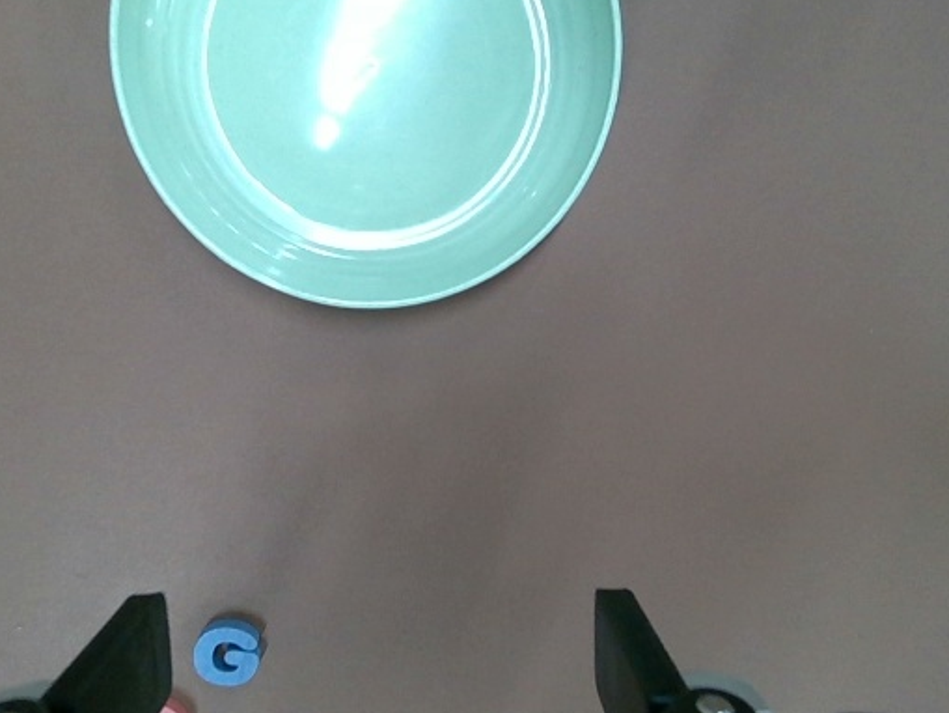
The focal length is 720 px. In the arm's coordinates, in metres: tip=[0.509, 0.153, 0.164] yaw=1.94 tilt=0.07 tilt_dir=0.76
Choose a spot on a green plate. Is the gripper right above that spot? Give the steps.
Green plate: pixel (370, 81)
Where the gripper would land: (392, 404)
Error right in the picture ≈ -0.006 m
Error up in the picture ≈ 0.142 m
Picture right, in the arm's axes = (cos(yaw), sin(yaw)) = (cos(1.94), sin(1.94)) = (-0.361, 0.933)
Picture up, in the arm's axes = (-sin(yaw), cos(yaw)) = (-0.933, -0.361)
Move = error right · picture right + error up · picture up = -0.006 · (-0.361, 0.933) + 0.142 · (-0.933, -0.361) = (-0.130, -0.057) m
Target = tip + move = (0.509, 0.153) + (-0.130, -0.057) = (0.379, 0.096) m
Length of the move = √((-0.130)² + (-0.057)²) = 0.142 m
Lined up (within 0.02 m)? 0.142 ≥ 0.02, so no
